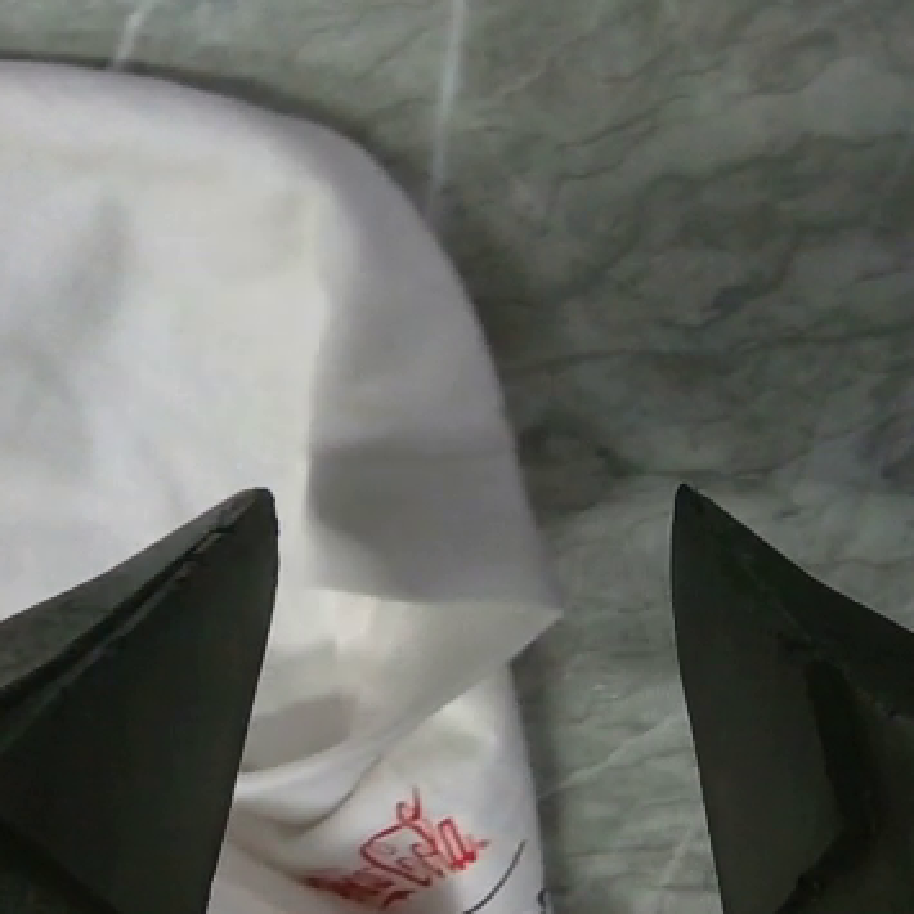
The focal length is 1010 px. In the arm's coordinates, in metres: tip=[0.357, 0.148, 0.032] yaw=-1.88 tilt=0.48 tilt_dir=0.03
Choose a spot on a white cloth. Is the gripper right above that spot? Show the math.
White cloth: at (1, 312)
Spot straight below the gripper: (485, 480)
Gap right in the image: about -0.084 m
Gap up in the image: about 0.022 m
Image right, in the arm's axes = (cos(yaw), sin(yaw)) = (cos(-1.88), sin(-1.88)) = (-0.304, -0.953)
Image up, in the arm's axes = (-sin(yaw), cos(yaw)) = (0.953, -0.304)
Move = gap right * image right + gap up * image up = -0.084 * (-0.304, -0.953) + 0.022 * (0.953, -0.304) = (0.047, 0.073) m
Goal = tip + move = (0.357, 0.148) + (0.047, 0.073) = (0.404, 0.221) m
Length of the move = sqrt(0.047^2 + 0.073^2) = 0.087 m
Lined up (within 0.02 m)? 0.087 >= 0.02, so no
